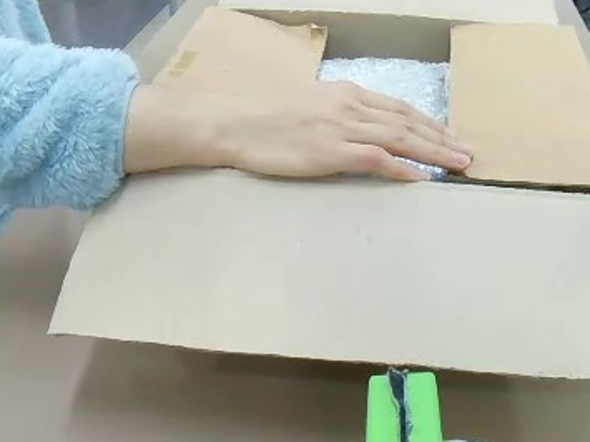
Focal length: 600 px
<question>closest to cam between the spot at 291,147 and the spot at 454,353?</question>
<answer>spot at 454,353</answer>
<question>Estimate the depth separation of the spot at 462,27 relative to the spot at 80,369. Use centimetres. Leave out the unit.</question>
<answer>12.7</answer>
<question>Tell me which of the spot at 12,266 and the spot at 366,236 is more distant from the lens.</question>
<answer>spot at 12,266</answer>
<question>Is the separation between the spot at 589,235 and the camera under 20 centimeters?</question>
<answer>No</answer>
